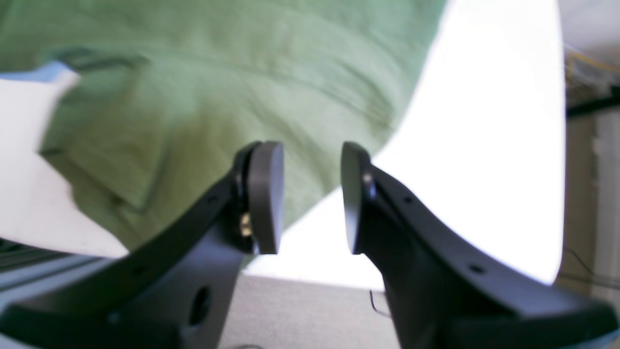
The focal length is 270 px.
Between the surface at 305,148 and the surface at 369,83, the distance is 6.7 cm.
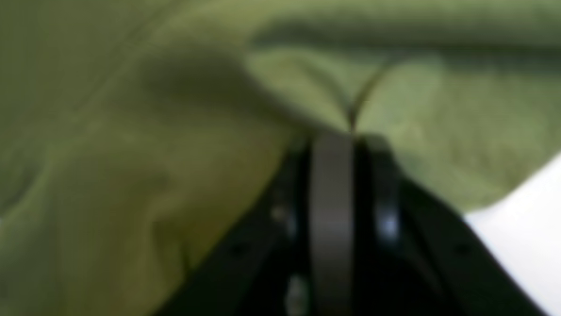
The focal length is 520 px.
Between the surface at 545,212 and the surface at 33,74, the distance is 15.7 cm.
